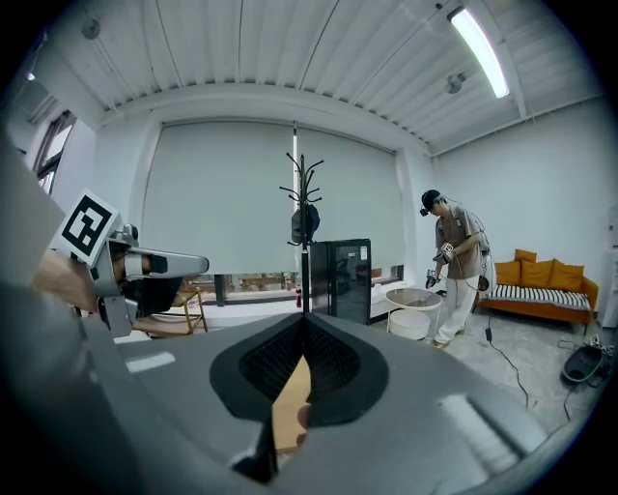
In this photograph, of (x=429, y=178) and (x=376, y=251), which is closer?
(x=376, y=251)

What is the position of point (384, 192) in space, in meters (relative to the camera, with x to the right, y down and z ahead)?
(1.128, -0.670, 1.889)

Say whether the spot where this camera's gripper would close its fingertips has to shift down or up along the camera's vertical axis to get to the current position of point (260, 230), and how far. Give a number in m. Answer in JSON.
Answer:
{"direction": "up", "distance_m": 0.145}

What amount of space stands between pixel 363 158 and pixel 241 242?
1905 millimetres

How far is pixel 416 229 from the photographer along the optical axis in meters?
1.79

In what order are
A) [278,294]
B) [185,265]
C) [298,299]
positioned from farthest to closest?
[278,294] > [298,299] > [185,265]

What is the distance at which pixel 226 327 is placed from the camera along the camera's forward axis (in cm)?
108.0

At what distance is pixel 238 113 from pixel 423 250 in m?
3.06

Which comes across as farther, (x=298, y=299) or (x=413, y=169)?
(x=413, y=169)

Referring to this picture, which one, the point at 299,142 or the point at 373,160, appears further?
the point at 373,160

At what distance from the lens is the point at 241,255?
1.36m

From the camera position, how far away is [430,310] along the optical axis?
149.3cm

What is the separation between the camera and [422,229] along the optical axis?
5.999ft

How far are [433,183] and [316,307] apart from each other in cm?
282.2

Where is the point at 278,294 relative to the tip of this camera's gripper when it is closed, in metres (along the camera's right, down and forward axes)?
(-0.297, 0.555, 1.443)

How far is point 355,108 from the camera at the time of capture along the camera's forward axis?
4.849 ft

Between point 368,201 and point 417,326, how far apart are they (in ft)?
5.00

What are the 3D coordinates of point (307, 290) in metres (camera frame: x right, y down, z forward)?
(0.011, 0.368, 1.022)

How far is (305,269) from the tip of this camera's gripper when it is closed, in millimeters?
932

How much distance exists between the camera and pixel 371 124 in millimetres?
1558

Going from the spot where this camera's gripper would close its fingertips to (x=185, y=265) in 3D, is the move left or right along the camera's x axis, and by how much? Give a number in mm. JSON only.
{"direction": "left", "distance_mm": 143}

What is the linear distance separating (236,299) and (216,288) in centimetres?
23.1

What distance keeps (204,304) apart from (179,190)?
3.934ft

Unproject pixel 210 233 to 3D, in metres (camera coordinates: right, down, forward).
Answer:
(-0.925, -0.060, 1.276)

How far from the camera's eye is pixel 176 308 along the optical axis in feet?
3.46

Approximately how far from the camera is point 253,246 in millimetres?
1395

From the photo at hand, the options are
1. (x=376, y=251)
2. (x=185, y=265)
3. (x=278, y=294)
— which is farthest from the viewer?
(x=376, y=251)
